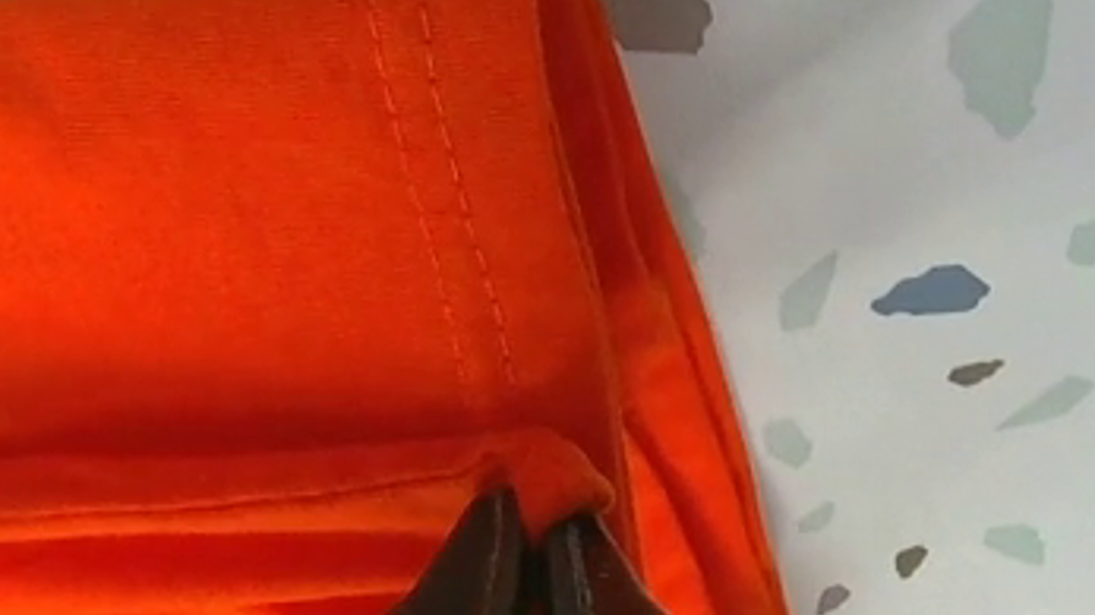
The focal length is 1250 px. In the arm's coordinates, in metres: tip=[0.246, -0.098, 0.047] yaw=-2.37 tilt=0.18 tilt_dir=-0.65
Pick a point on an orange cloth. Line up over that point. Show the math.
Orange cloth: pixel (26, 357)
Spot straight below the gripper: (538, 440)
Offset right in the picture ≈ -0.070 m
Offset up in the picture ≈ 0.003 m
Picture right, in the arm's axes = (cos(yaw), sin(yaw)) = (cos(-2.37), sin(-2.37)) = (-0.717, -0.697)
Picture up, in the arm's axes = (-sin(yaw), cos(yaw)) = (0.697, -0.717)
Move = offset right × picture right + offset up × picture up = -0.070 × (-0.717, -0.697) + 0.003 × (0.697, -0.717) = (0.052, 0.047) m
New position = tip + move = (0.246, -0.098) + (0.052, 0.047) = (0.298, -0.051) m
Distance to move = √(0.052² + 0.047²) = 0.070 m
Lined up before the move (within 0.02 m)? 0.070 ≥ 0.02, so no
